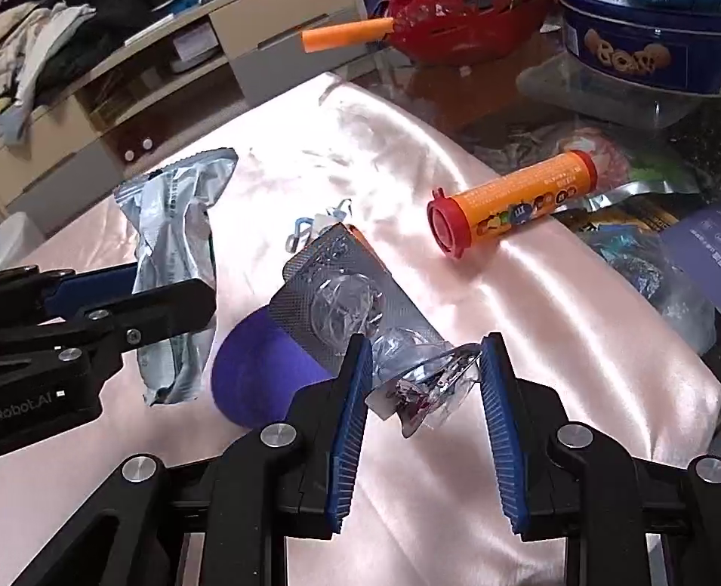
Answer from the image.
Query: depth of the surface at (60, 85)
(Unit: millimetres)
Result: 1148 millimetres.
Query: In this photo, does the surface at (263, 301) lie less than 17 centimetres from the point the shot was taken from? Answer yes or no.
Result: no
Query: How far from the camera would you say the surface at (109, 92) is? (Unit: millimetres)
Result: I'd say 1288 millimetres.
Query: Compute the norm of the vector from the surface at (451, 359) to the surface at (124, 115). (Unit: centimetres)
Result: ~156.2 centimetres
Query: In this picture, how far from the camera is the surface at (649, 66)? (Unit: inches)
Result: The depth is 11.3 inches.
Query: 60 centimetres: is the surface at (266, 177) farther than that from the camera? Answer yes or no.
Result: no
